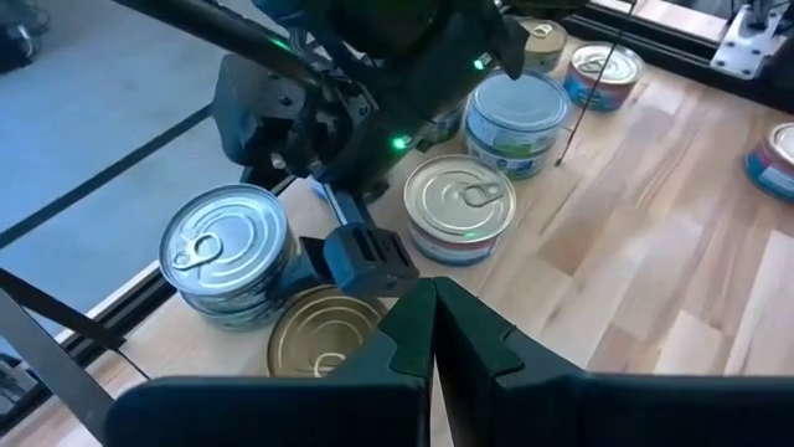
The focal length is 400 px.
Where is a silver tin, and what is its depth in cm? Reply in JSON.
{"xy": [519, 107], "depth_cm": 34.2}
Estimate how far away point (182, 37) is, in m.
2.150
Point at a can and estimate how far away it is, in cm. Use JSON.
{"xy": [459, 193], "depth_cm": 31.5}
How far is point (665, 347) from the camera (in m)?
0.328
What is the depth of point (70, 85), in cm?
193.1
